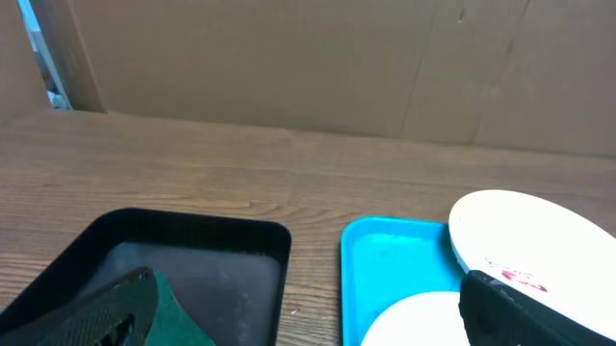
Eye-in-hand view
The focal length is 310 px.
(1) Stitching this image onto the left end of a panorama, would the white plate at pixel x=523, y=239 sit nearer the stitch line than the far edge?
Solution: Yes.
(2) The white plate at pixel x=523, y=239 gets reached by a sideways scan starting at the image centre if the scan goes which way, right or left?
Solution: Right.
